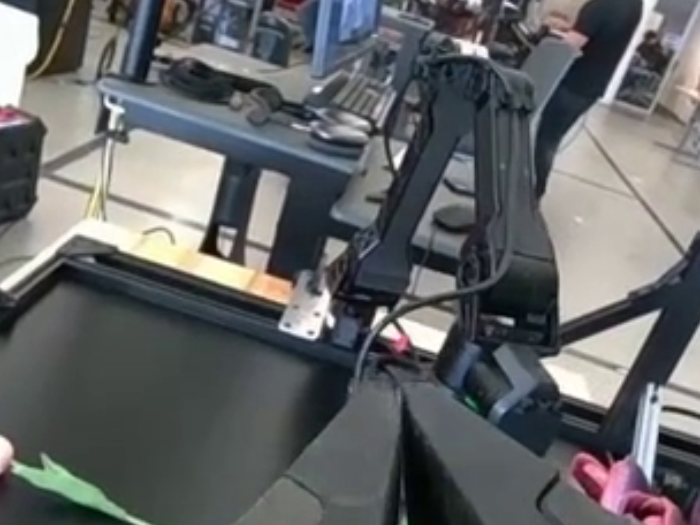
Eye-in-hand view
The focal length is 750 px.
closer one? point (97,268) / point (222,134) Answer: Point (97,268).
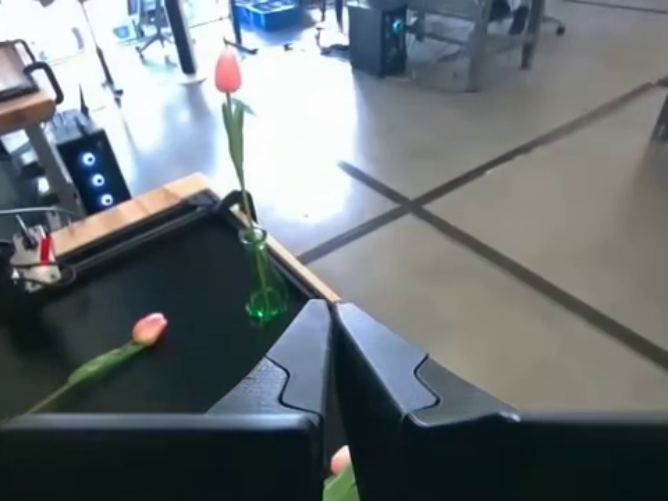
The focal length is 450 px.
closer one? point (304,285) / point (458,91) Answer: Point (304,285).
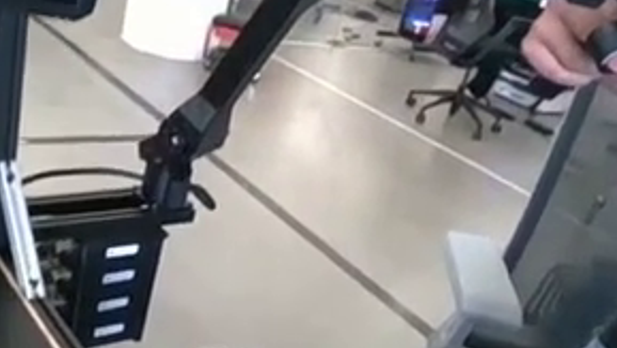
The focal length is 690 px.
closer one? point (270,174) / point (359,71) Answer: Point (270,174).
